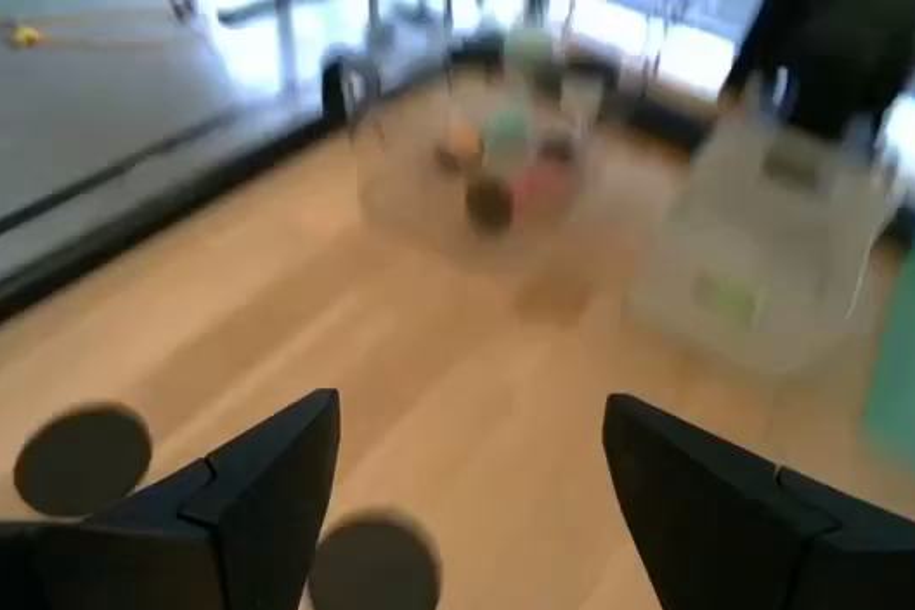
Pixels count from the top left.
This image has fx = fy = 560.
**Question:** How far is the dark disc at column 84, row 461 from me, looking through this camera?
**Answer:** 20.8 centimetres from the camera.

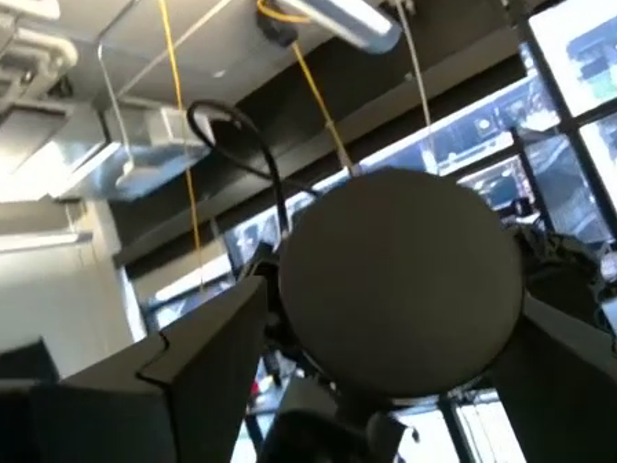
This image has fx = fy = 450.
**Question:** How far is the dark disc from me, looking through this camera?
**Answer:** 8.8 centimetres from the camera.

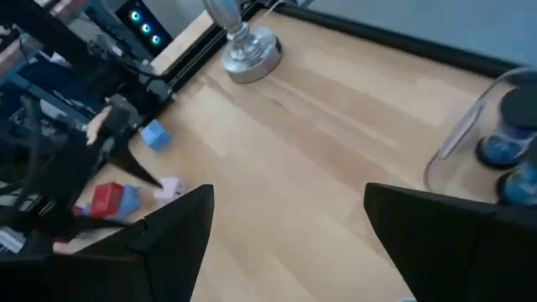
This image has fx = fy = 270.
**Question:** How far is the small white charger block at column 174, row 185 from me, looking through this camera?
**Answer:** 48.4 centimetres from the camera.

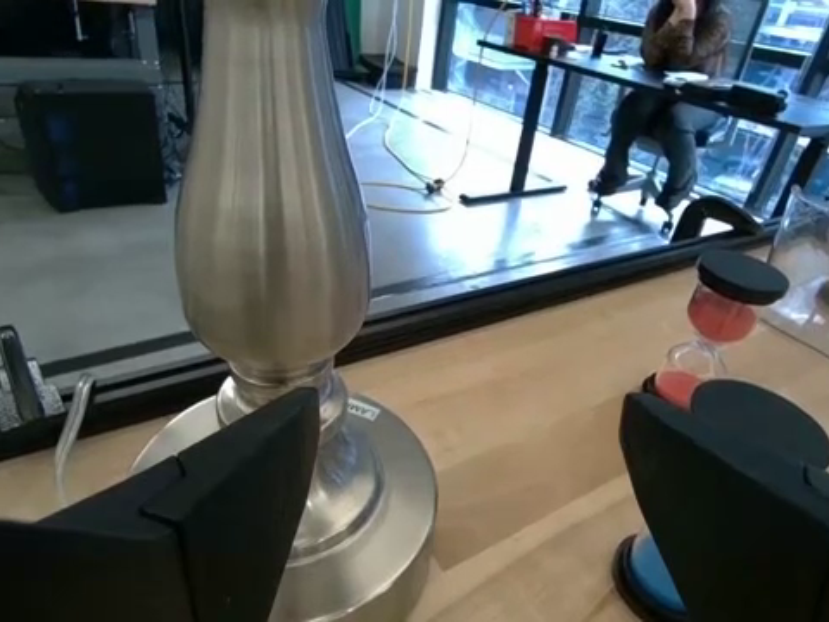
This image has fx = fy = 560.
**Question:** How far is the red-sand hourglass at column 743, row 284 from me, looking through this camera?
**Answer:** 28.7 centimetres from the camera.

